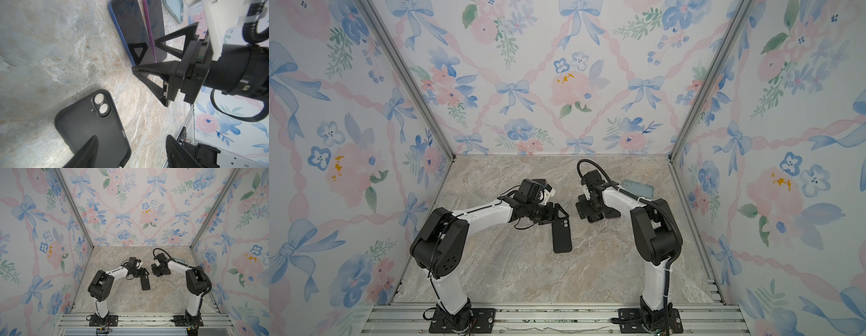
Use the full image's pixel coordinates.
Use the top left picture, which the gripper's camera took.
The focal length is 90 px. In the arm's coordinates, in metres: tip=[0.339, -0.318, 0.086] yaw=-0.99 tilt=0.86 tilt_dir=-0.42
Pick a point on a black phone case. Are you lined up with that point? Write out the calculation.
Black phone case: pixel (90, 131)
Spot straight below the gripper: (97, 119)
Error right in the image: about -0.011 m
Error up in the image: about -0.013 m
Image right, in the arm's axes = (cos(yaw), sin(yaw)) = (cos(-0.99), sin(-0.99)) = (0.549, -0.836)
Image up, in the arm's axes = (-sin(yaw), cos(yaw)) = (0.836, 0.549)
Move = error right * image right + error up * image up = -0.011 * (0.549, -0.836) + (-0.013) * (0.836, 0.549) = (-0.017, 0.002) m
New position = tip + move = (0.339, -0.318) + (-0.017, 0.002) = (0.322, -0.316) m
Length of the move = sqrt((-0.017)^2 + 0.002^2) = 0.017 m
Lined up (within 0.02 m)? 0.017 < 0.02, so yes
